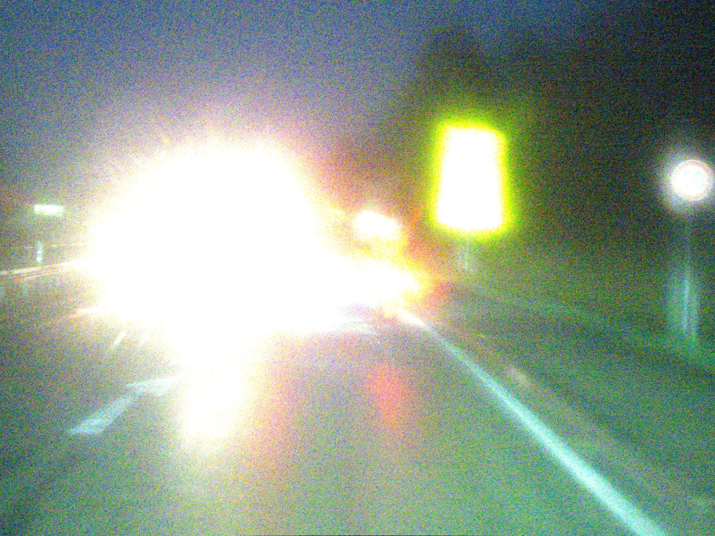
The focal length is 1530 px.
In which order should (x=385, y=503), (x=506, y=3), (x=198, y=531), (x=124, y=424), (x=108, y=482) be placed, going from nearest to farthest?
(x=198, y=531), (x=385, y=503), (x=108, y=482), (x=124, y=424), (x=506, y=3)

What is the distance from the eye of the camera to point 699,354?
2222 cm

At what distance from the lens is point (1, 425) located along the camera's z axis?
1245 centimetres

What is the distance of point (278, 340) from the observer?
63.2ft

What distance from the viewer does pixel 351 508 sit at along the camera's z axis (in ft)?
28.0

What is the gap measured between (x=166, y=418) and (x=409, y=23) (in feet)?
147

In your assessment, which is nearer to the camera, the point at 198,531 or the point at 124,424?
the point at 198,531

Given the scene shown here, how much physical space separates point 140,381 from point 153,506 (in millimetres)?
6909

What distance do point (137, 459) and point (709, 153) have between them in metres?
14.0

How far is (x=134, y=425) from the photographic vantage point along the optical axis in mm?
12146

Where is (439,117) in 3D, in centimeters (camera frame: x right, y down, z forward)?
(299, -550, 5626)

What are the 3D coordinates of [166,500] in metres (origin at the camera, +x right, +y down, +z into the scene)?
(-1.11, 1.34, 8.91)

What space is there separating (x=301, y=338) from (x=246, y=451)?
8728 mm

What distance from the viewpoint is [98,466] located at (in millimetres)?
9992

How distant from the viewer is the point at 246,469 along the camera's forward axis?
10.1 meters

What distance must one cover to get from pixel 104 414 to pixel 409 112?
4420 centimetres

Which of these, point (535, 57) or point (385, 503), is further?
point (535, 57)

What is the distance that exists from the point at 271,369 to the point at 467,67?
38190 millimetres

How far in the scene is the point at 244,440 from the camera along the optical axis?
446 inches

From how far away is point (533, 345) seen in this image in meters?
56.1

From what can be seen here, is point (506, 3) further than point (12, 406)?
Yes

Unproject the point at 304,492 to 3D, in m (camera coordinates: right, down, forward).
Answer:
(-0.31, 1.31, 9.03)

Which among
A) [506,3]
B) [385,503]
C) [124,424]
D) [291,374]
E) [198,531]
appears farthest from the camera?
[506,3]
